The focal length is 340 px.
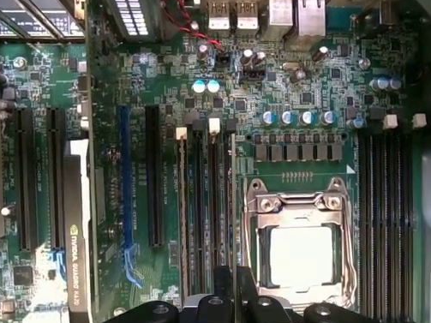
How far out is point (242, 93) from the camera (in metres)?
0.23

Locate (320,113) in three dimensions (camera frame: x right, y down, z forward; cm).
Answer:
(7.1, -3.3, 23.3)

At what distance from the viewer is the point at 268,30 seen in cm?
21.2

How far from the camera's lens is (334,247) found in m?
0.23

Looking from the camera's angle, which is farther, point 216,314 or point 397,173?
point 397,173

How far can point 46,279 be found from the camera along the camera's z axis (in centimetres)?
21.3

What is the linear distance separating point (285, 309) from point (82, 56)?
194 mm

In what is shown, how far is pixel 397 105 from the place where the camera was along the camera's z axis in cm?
23.9

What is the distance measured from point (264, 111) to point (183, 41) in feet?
0.23

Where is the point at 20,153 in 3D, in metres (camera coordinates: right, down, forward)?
(-0.122, -0.005, 0.206)

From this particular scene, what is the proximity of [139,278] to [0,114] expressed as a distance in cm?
13.4

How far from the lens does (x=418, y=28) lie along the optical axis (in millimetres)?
241

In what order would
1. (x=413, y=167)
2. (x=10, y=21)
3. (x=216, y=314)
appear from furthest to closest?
1. (x=413, y=167)
2. (x=10, y=21)
3. (x=216, y=314)

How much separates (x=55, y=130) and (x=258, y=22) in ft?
0.48

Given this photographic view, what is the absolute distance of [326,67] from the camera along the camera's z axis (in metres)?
0.23

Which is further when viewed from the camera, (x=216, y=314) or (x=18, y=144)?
(x=18, y=144)

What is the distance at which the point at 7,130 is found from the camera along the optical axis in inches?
8.17

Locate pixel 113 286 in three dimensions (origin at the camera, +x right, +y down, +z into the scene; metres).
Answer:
(-0.054, 0.066, 0.173)

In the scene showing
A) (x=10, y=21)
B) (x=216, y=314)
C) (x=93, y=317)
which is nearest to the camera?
(x=216, y=314)

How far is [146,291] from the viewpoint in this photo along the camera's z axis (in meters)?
0.22

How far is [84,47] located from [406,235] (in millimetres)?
251

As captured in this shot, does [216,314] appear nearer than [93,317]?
Yes

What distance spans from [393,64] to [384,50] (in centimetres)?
1.2
